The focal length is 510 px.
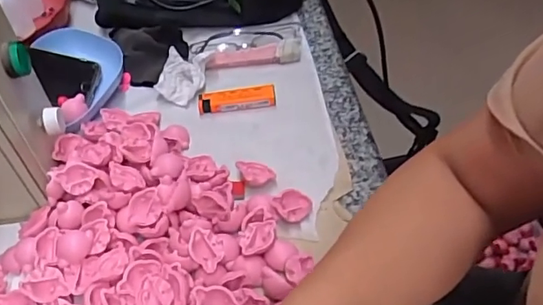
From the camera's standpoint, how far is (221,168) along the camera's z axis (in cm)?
47.7

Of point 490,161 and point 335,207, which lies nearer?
point 490,161

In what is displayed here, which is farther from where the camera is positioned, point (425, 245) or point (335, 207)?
point (335, 207)

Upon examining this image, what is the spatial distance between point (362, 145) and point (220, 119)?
0.145 m

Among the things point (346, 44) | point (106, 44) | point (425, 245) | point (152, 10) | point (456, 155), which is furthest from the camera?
point (346, 44)

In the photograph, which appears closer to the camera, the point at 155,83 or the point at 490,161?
the point at 490,161

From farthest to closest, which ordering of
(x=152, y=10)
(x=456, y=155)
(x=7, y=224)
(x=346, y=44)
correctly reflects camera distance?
(x=346, y=44) > (x=152, y=10) > (x=7, y=224) > (x=456, y=155)

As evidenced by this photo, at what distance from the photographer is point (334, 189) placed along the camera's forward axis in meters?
0.464

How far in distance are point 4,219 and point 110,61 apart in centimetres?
22.1

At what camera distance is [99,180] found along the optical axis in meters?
0.436

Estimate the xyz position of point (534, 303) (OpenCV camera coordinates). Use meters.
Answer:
(0.148, 0.088, 0.317)

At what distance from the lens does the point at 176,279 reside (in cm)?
37.6

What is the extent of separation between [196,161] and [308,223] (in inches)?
4.59

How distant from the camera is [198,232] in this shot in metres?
0.408

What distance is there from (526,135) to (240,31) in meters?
0.363

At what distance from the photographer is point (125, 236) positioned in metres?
0.418

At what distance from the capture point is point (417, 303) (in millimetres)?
365

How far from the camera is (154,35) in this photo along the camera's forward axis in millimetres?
627

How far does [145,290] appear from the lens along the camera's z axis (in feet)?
1.200

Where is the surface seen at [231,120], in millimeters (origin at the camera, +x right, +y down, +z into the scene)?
(-43, -32, 535)

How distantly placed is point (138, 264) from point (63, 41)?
1.081ft

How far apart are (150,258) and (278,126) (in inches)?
8.04

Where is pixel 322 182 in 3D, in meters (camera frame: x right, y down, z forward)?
(0.043, 0.028, 0.467)
